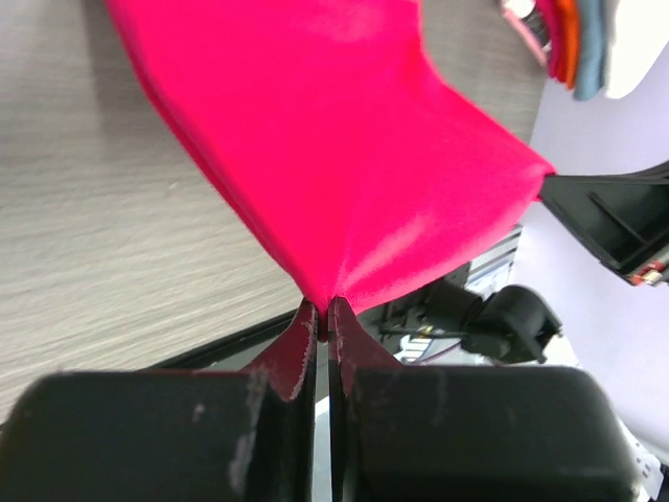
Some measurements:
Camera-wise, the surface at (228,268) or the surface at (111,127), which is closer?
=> The surface at (111,127).
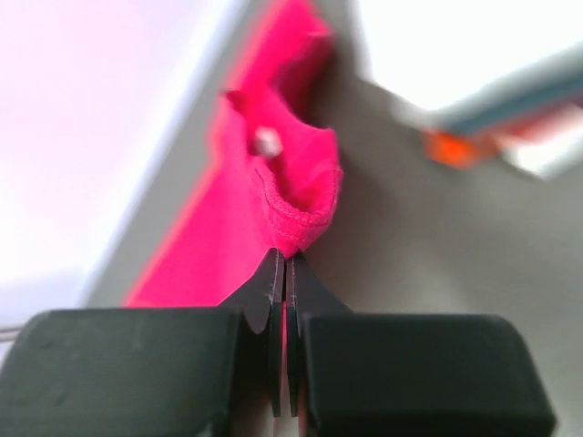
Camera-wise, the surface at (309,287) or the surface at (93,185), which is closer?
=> The surface at (309,287).
